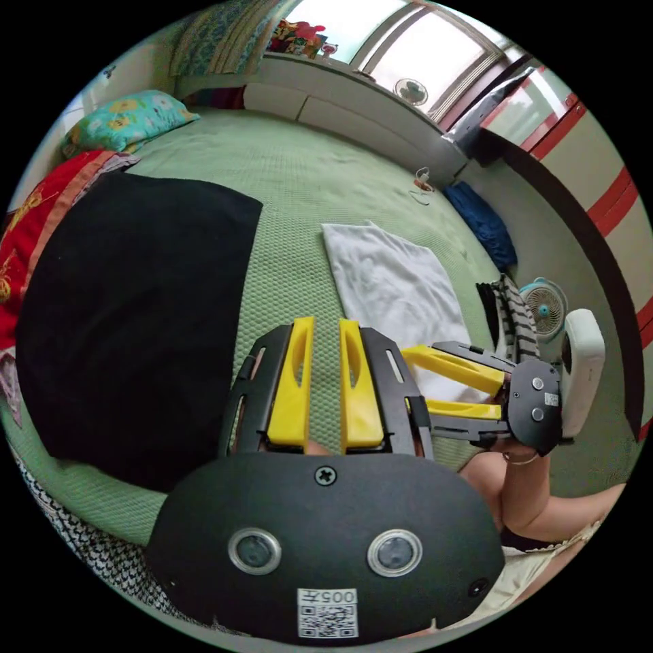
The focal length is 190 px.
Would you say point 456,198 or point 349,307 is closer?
point 349,307

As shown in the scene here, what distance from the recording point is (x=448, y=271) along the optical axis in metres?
0.57

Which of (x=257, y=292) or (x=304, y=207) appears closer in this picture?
(x=257, y=292)

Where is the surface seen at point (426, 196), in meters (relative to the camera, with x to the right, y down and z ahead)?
(0.655, -0.921, 1.003)

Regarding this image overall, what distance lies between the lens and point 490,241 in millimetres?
1069

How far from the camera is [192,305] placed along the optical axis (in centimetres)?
19.7

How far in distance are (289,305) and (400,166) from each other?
69.88 inches

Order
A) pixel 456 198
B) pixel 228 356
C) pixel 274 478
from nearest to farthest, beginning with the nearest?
pixel 274 478, pixel 228 356, pixel 456 198

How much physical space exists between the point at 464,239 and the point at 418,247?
72.5 cm

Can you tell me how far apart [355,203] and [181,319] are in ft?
1.80

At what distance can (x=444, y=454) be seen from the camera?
30.7 cm

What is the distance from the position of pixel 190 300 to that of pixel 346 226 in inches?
14.49

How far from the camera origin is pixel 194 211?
0.22 m

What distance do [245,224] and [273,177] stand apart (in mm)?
257

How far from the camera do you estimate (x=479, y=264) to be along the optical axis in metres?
0.82

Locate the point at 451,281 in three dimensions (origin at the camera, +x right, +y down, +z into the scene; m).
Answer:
(0.404, -0.170, 0.547)

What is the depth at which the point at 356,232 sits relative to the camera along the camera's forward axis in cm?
42.9

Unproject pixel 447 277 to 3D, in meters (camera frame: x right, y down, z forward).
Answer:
(0.367, -0.172, 0.516)

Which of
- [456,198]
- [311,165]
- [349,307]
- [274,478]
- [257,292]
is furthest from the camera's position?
[456,198]

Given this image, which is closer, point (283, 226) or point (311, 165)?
point (283, 226)

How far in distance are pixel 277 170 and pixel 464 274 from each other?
29.89 inches

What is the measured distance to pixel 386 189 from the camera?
705 millimetres

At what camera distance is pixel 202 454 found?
15.5 centimetres
